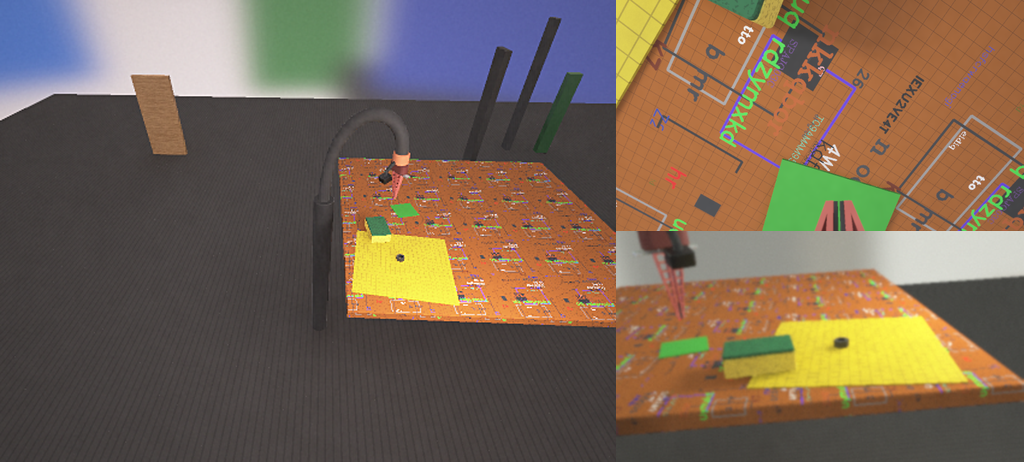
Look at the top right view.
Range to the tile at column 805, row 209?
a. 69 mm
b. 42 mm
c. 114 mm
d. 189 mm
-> d.
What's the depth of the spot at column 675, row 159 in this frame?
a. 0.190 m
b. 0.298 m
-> a.
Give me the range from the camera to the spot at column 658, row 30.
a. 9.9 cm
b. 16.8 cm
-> b.
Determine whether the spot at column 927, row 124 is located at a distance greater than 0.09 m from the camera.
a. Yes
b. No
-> a.
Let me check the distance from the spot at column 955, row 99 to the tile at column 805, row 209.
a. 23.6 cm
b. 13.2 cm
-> b.
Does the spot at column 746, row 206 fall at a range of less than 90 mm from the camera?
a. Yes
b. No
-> b.
